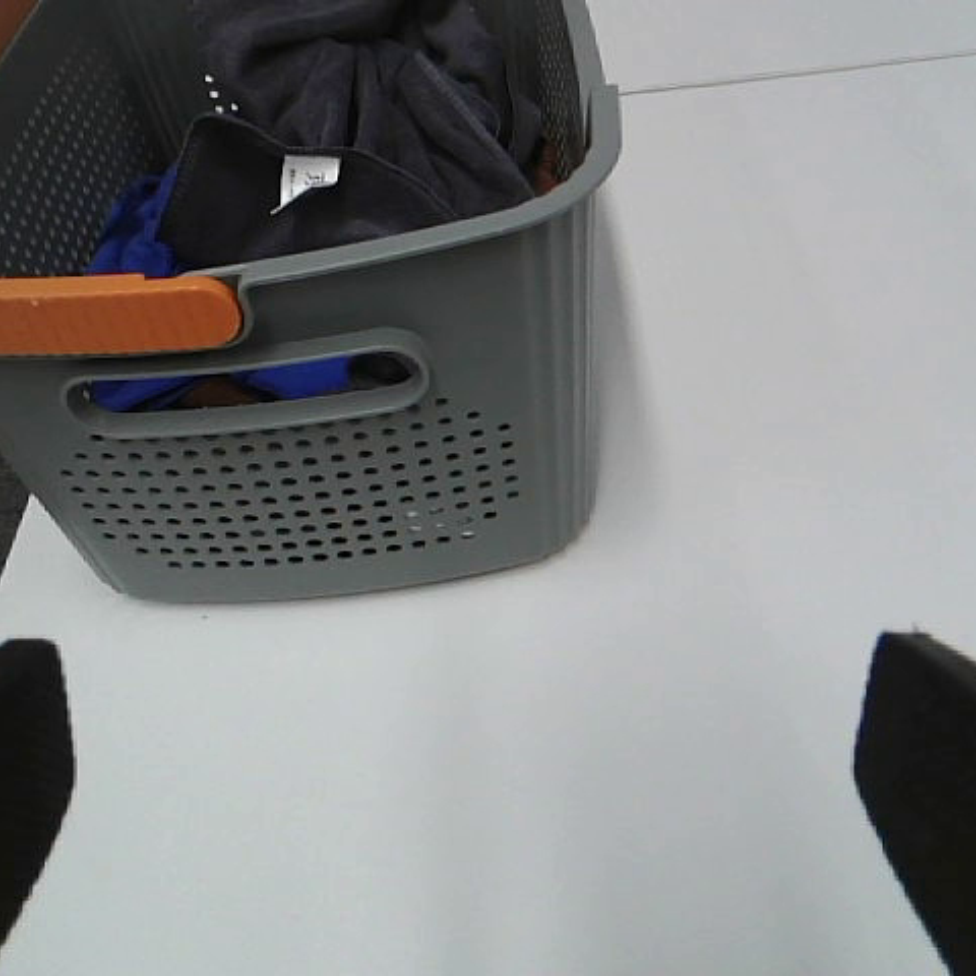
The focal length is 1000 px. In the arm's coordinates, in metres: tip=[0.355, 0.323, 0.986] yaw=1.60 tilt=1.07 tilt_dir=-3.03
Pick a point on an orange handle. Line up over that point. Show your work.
Orange handle: pixel (13, 306)
Where the gripper would land: below the image
Offset right in the image ≈ -0.139 m
Offset up in the image ≈ 0.165 m
Image right, in the arm's axes = (cos(yaw), sin(yaw)) = (cos(1.60), sin(1.60)) = (-0.029, 1.000)
Image up, in the arm's axes = (-sin(yaw), cos(yaw)) = (-1.000, -0.029)
Move = offset right × image right + offset up × image up = -0.139 × (-0.029, 1.000) + 0.165 × (-1.000, -0.029) = (-0.161, -0.144) m
Goal = tip + move = (0.355, 0.323) + (-0.161, -0.144) = (0.194, 0.179) m
Length of the move = √((-0.161)² + (-0.144)²) = 0.216 m
Already lined up (within 0.02 m)? 0.216 ≥ 0.02, so no
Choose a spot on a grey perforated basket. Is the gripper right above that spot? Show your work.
Grey perforated basket: pixel (330, 478)
Where the gripper would land: below the image
Offset right in the image ≈ -0.070 m
Offset up in the image ≈ 0.176 m
Image right, in the arm's axes = (cos(yaw), sin(yaw)) = (cos(1.60), sin(1.60)) = (-0.029, 1.000)
Image up, in the arm's axes = (-sin(yaw), cos(yaw)) = (-1.000, -0.029)
Move = offset right × image right + offset up × image up = -0.070 × (-0.029, 1.000) + 0.176 × (-1.000, -0.029) = (-0.174, -0.075) m
Goal = tip + move = (0.355, 0.323) + (-0.174, -0.075) = (0.181, 0.248) m
Length of the move = √((-0.174)² + (-0.075)²) = 0.189 m
Lined up (within 0.02 m)? 0.189 ≥ 0.02, so no
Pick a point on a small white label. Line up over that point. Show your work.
Small white label: pixel (303, 181)
Where the gripper would land: below the image
Offset right in the image ≈ -0.090 m
Offset up in the image ≈ 0.325 m
Image right, in the arm's axes = (cos(yaw), sin(yaw)) = (cos(1.60), sin(1.60)) = (-0.029, 1.000)
Image up, in the arm's axes = (-sin(yaw), cos(yaw)) = (-1.000, -0.029)
Move = offset right × image right + offset up × image up = -0.090 × (-0.029, 1.000) + 0.325 × (-1.000, -0.029) = (-0.322, -0.099) m
Goal = tip + move = (0.355, 0.323) + (-0.322, -0.099) = (0.033, 0.224) m
Length of the move = √((-0.322)² + (-0.099)²) = 0.337 m
Already lined up (within 0.02 m)? 0.337 ≥ 0.02, so no
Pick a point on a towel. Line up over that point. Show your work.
Towel: pixel (373, 112)
Where the gripper would land: below the image
Offset right in the image ≈ -0.067 m
Offset up in the image ≈ 0.410 m
Image right, in the arm's axes = (cos(yaw), sin(yaw)) = (cos(1.60), sin(1.60)) = (-0.029, 1.000)
Image up, in the arm's axes = (-sin(yaw), cos(yaw)) = (-1.000, -0.029)
Move = offset right × image right + offset up × image up = -0.067 × (-0.029, 1.000) + 0.410 × (-1.000, -0.029) = (-0.408, -0.079) m
Goal = tip + move = (0.355, 0.323) + (-0.408, -0.079) = (-0.053, 0.244) m
Length of the move = √((-0.408)² + (-0.079)²) = 0.416 m
Already lined up (within 0.02 m)? 0.416 ≥ 0.02, so no
